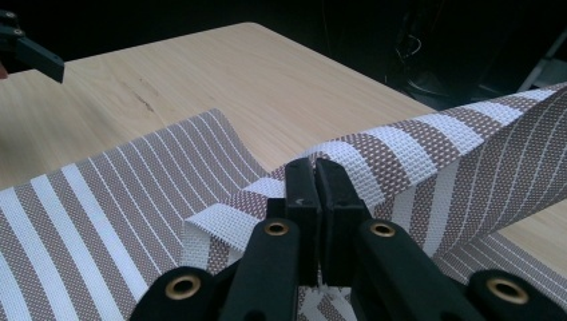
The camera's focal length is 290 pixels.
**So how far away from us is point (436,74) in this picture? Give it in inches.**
64.3

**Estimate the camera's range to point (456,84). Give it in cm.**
155.7

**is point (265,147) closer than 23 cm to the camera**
No.

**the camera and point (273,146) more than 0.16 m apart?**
Yes.

